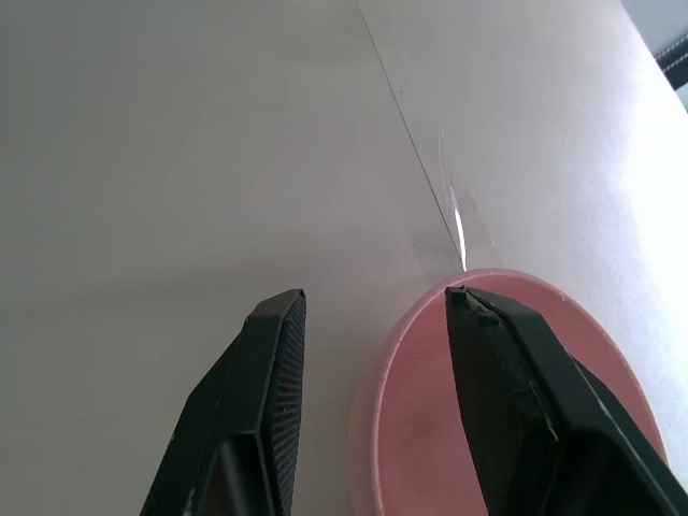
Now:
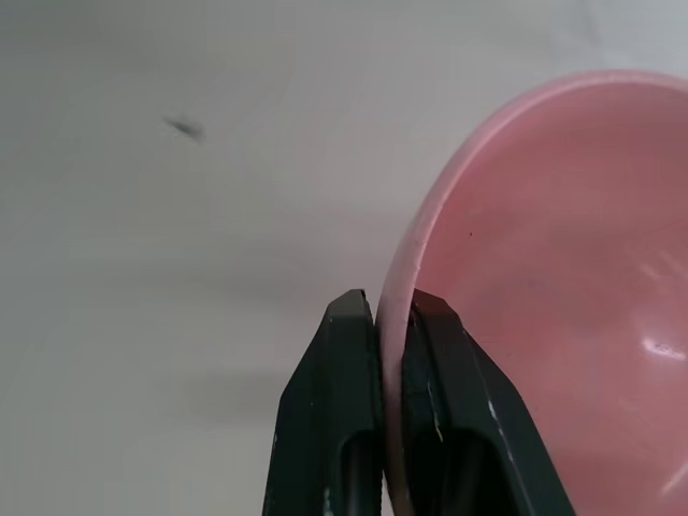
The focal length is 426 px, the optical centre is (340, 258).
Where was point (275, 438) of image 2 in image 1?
on the gripper
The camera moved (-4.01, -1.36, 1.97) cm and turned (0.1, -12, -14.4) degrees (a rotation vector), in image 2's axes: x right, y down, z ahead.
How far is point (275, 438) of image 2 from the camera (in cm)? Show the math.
Same point in image 1: it moves with the camera, so can't triangulate
Depth: about 6.0 cm
